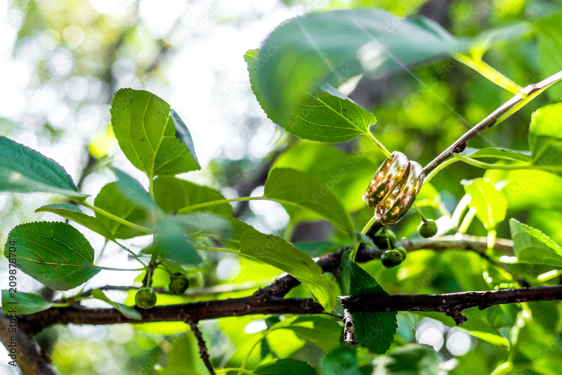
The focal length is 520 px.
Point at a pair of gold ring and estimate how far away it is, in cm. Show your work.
Position in the image: (394, 188)
Edge pixels: (378, 221), (407, 158)
Size in pixels = √((407 − 378)² + (221 − 158)²) = 69 px
True size ≈ 2.1 cm
Depth = focal length × true size ÷ size in pixels = 520 × 2.1 ÷ 69 = 15.8 cm
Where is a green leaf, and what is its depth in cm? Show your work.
Position in the image: (341, 51)
Edge pixels: (257, 71), (466, 43)
Size in pixels = √((466 − 257)² + (71 − 43)²) = 211 px
True size ≈ 4.6 cm
Depth = focal length × true size ÷ size in pixels = 520 × 4.6 ÷ 211 = 11.3 cm
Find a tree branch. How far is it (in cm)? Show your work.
Position in the image: (263, 294)
Edge pixels: (23, 322), (554, 298)
Size in pixels = √((554 − 23)² + (322 − 298)²) = 532 px
True size ≈ 19.5 cm
Depth = focal length × true size ÷ size in pixels = 520 × 19.5 ÷ 532 = 19.1 cm
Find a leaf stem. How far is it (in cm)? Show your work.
Position in the image: (218, 202)
Edge pixels: (177, 211), (273, 199)
Size in pixels = √((273 − 177)² + (211 − 199)²) = 97 px
True size ≈ 3.3 cm
Depth = focal length × true size ÷ size in pixels = 520 × 3.3 ÷ 97 = 17.7 cm
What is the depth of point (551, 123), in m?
0.164
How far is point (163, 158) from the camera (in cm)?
16.9
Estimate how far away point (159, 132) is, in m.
0.162
